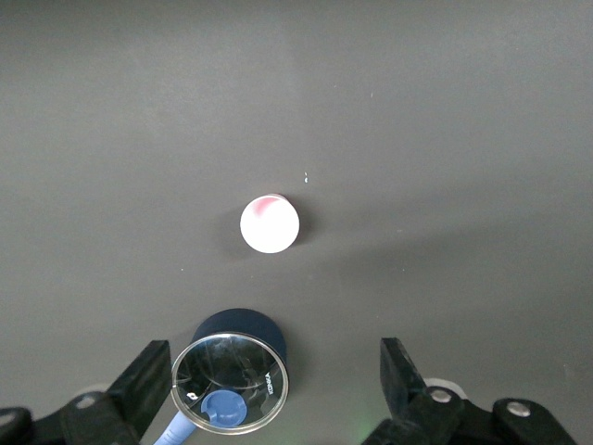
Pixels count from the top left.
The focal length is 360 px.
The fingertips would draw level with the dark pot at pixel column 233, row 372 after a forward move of 329 millimetres.
